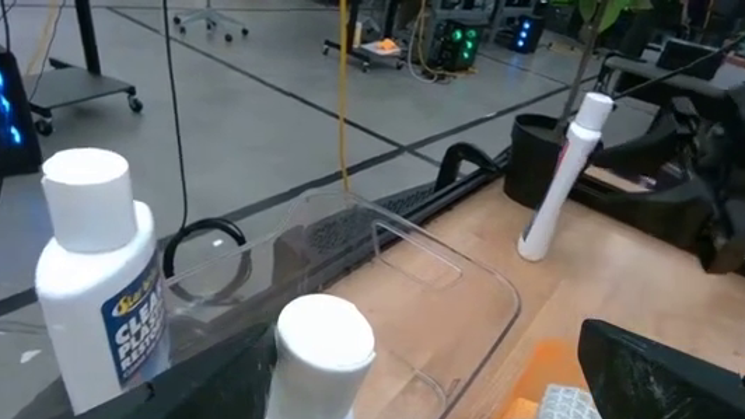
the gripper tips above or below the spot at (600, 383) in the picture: above
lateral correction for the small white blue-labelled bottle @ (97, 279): left
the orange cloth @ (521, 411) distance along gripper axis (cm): 13.4
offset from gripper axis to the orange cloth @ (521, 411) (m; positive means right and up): (+0.075, -0.130)
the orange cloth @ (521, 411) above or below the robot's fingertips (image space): below
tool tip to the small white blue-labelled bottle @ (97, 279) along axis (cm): 5.0
